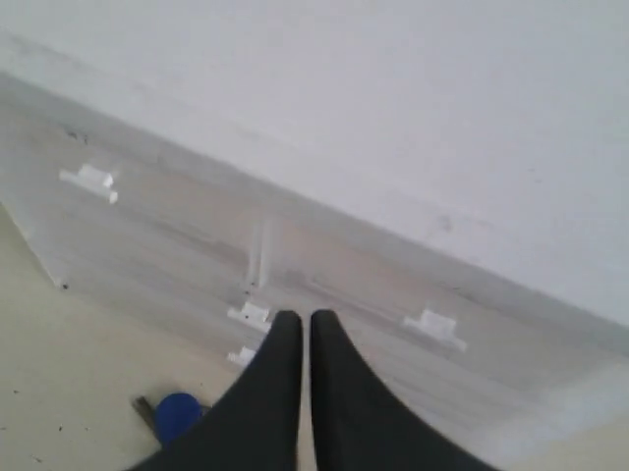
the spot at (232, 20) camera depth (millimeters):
243
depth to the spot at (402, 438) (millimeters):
67
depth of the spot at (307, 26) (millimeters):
247
